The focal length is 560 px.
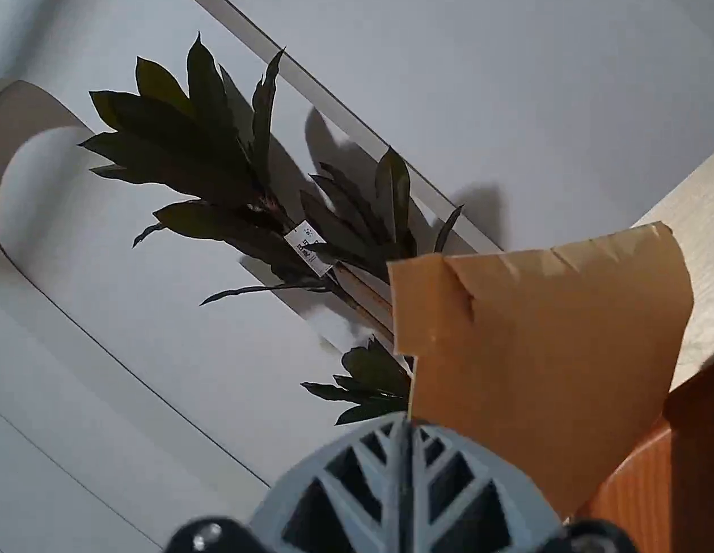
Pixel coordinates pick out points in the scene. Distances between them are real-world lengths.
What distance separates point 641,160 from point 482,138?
1.406 ft

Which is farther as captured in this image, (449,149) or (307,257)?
(449,149)

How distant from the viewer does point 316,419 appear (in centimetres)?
191.0

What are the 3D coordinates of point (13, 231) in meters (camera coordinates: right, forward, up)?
(-1.239, 1.964, 0.159)

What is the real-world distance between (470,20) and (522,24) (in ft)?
0.44

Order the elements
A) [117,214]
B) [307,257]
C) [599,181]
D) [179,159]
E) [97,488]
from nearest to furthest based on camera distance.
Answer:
[179,159] < [307,257] < [599,181] < [117,214] < [97,488]

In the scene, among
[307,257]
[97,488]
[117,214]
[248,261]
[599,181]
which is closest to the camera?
[307,257]

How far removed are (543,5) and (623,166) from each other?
467mm

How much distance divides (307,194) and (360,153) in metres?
0.18

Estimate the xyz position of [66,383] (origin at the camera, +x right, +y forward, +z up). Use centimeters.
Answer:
(-99.3, 187.4, -36.1)

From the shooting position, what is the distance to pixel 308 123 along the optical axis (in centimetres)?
137.9

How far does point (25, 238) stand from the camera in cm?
195.9

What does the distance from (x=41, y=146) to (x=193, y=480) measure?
122.9 centimetres

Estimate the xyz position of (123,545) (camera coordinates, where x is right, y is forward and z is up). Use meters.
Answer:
(-0.845, 1.926, -0.958)

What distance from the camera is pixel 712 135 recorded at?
1.28m

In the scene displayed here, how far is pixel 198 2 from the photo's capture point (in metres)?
1.35

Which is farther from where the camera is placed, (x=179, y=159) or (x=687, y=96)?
(x=687, y=96)

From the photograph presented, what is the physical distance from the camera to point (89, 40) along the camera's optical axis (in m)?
1.46

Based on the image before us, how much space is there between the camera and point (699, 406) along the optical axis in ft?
0.74

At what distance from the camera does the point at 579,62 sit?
1.32 m

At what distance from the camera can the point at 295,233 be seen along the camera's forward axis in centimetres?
127.2

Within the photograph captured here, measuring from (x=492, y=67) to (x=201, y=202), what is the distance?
31.88 inches

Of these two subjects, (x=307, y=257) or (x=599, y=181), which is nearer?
(x=307, y=257)
